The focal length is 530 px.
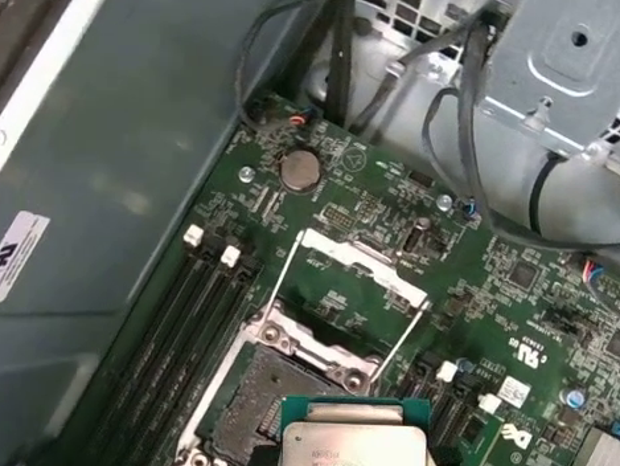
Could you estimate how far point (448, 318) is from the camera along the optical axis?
256 mm

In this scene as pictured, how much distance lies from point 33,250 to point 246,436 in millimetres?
136

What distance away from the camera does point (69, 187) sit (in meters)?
0.169

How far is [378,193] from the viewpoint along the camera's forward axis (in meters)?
0.267

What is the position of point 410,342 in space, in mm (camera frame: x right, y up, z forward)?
(50, -54, 255)

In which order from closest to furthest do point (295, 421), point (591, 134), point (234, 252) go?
1. point (295, 421)
2. point (591, 134)
3. point (234, 252)

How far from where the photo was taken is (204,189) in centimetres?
27.1

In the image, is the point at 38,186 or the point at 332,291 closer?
the point at 38,186

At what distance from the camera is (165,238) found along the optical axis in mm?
262

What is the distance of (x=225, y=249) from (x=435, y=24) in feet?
0.492

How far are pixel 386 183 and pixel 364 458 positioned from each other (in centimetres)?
15.1

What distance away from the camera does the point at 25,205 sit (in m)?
0.154

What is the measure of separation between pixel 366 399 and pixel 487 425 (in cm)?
9.6

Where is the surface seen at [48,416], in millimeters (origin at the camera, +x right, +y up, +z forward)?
(-125, -87, 247)

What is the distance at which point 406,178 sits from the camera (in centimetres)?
26.7

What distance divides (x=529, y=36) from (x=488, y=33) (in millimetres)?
26

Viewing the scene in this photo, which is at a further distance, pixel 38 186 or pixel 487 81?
pixel 487 81

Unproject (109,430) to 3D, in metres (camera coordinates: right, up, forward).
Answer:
(-0.100, -0.098, 0.257)

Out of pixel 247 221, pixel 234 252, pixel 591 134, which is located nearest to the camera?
pixel 591 134

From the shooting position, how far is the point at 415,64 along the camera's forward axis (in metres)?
0.289

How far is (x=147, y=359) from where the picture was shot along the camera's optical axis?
0.258 meters

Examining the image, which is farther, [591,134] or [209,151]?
[209,151]
